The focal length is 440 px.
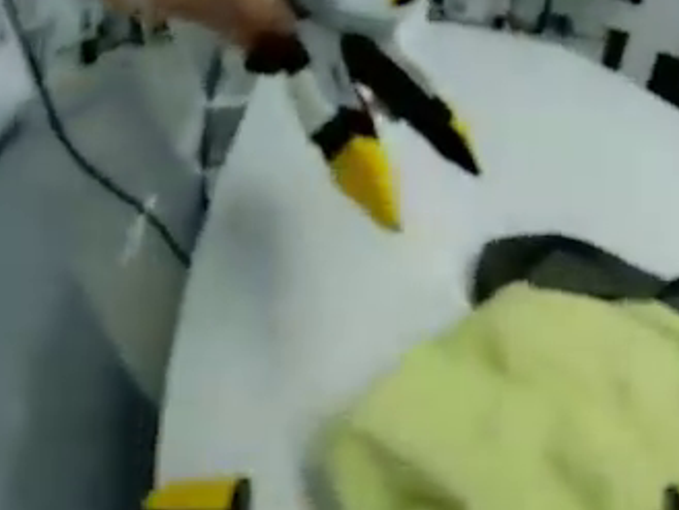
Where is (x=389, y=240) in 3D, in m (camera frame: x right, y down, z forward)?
(0.040, -0.012, 0.351)

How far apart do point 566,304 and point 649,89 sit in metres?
2.681

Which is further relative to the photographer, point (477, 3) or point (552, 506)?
point (477, 3)

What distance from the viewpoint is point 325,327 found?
0.276 m

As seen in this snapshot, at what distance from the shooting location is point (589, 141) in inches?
23.55

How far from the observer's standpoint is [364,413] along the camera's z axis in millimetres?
188

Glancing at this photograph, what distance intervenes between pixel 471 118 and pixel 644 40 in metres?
2.725

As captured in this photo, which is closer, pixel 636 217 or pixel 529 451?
pixel 529 451

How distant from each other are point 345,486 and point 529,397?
108 mm

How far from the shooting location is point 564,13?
473.6 centimetres

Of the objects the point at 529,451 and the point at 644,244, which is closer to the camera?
the point at 529,451

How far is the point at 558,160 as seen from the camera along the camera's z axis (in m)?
0.516

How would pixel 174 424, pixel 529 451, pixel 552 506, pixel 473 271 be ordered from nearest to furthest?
pixel 552 506
pixel 529 451
pixel 174 424
pixel 473 271

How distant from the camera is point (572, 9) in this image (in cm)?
458.9

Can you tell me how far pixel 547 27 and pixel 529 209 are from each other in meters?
6.203

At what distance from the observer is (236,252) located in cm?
33.3

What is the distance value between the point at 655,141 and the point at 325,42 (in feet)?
2.530

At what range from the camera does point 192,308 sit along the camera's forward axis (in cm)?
28.6

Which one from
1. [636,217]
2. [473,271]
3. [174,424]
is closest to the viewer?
[174,424]

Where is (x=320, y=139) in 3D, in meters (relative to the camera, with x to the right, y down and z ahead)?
(-0.012, -0.061, 0.225)

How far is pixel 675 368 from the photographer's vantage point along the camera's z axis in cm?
22.6

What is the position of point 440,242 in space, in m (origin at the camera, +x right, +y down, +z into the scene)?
(0.083, -0.010, 0.350)

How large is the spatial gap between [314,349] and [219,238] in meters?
0.140
